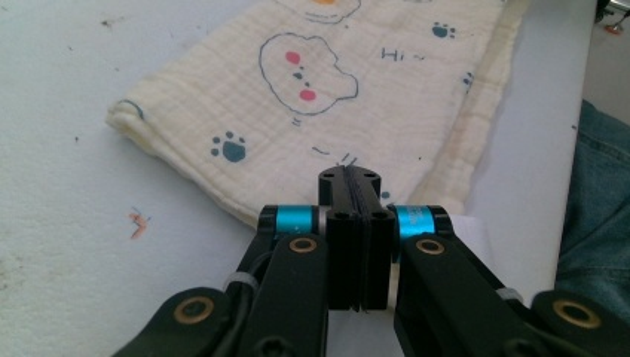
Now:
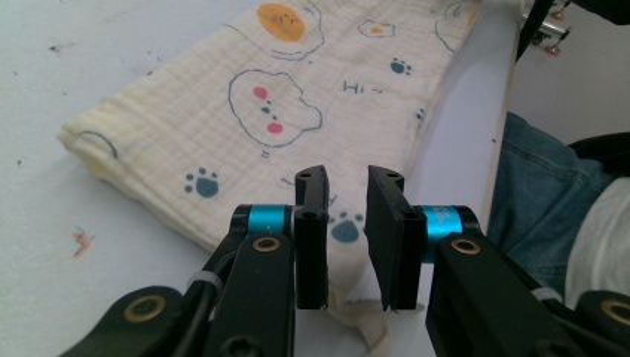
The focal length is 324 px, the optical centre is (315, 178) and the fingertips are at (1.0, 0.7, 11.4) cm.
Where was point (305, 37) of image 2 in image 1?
[341, 0]
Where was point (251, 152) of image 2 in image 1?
[282, 119]
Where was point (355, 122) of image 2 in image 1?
[394, 91]
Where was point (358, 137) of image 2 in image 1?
[397, 107]
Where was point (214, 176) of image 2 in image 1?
[242, 141]
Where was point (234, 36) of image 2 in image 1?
[264, 2]
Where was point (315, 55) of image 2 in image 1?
[351, 20]
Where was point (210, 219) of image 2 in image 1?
[237, 184]
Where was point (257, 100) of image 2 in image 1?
[289, 65]
